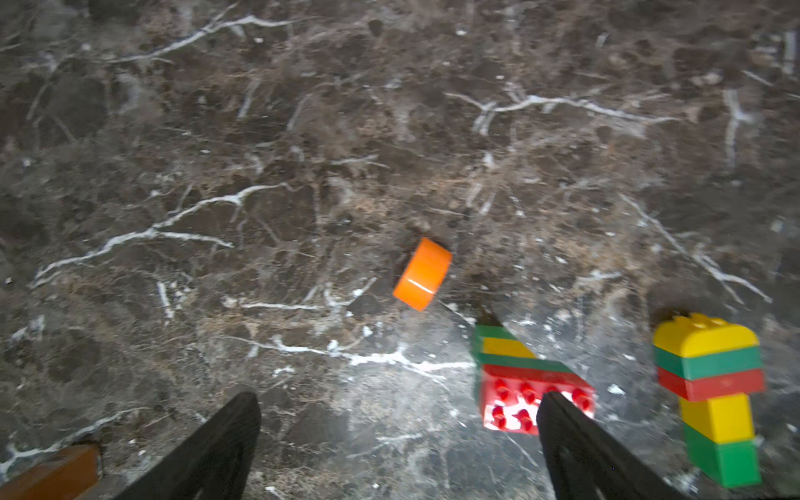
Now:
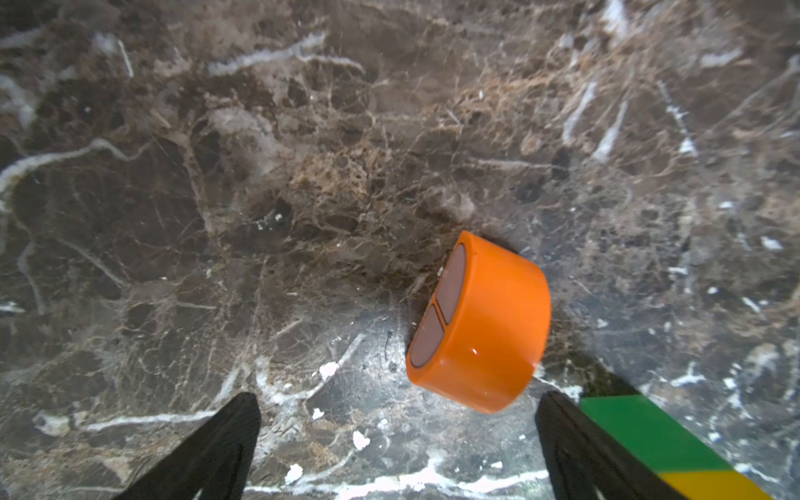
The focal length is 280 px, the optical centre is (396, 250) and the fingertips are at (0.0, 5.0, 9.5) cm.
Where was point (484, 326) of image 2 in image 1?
[420, 271]
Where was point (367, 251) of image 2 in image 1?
[382, 240]
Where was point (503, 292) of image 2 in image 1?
[429, 256]
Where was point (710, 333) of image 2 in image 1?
[536, 299]
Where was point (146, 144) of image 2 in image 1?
[301, 186]
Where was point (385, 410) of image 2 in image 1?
[380, 317]
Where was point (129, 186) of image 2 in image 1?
[290, 201]
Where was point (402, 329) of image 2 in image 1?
[392, 277]
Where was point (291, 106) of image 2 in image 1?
[360, 179]
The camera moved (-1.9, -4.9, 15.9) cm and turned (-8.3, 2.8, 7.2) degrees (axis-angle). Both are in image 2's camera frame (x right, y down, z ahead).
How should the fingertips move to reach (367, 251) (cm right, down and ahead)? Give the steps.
Match in image 1: (382, 240)
Lens distortion: small
Without the rotation = (382, 240) rotated by (8.3, -2.8, -7.2) degrees = (364, 202)
Disparity in y = 202 − 251 = -49 px
Pixels from centre = 202 − 250 = -48 px
Depth = (focal length × move down − pixels from centre × move ahead) ÷ disparity = (280 × (-4.9) − (-48) × 15.9) ÷ (-49) = (-1372 − (-763.2)) ÷ (-49) = -608.8 ÷ (-49) = 12.4 cm
Right of the camera = (x − centre x) × depth ÷ focal length = (367 − 396) × 12.4 ÷ 280 = -1.3 cm
Down from the camera = (y − centre y) × depth ÷ focal length = (251 − 250) × 12.4 ÷ 280 = 0.0 cm
Offset = (right, down, depth) − fingertips = (-1.3, 0.0, 12.4) − (0.0, 5.0, 9.5) = (-1.3, -5.0, 2.9) cm
Between the fingers? no
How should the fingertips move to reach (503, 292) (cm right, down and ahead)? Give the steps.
Match in image 1: (429, 256)
Lens distortion: small
Without the rotation = (429, 256) rotated by (8.3, -2.8, -7.2) degrees = (413, 212)
Disparity in x = 413 − 503 = -90 px
Pixels from centre = 413 − 396 = 17 px
Depth = (focal length × move right − pixels from centre × move ahead) ÷ disparity = (280 × (-1.9) − 17 × 15.9) ÷ (-90) = (-532 − 270.3) ÷ (-90) = -802.3 ÷ (-90) = 8.9 cm
Right of the camera = (x − centre x) × depth ÷ focal length = (503 − 396) × 8.9 ÷ 280 = 3.4 cm
Down from the camera = (y − centre y) × depth ÷ focal length = (292 − 250) × 8.9 ÷ 280 = 1.3 cm
Offset = (right, down, depth) − fingertips = (3.4, 1.3, 8.9) − (0.0, 5.0, 9.5) = (3.4, -3.7, -0.6) cm
Between the fingers? no
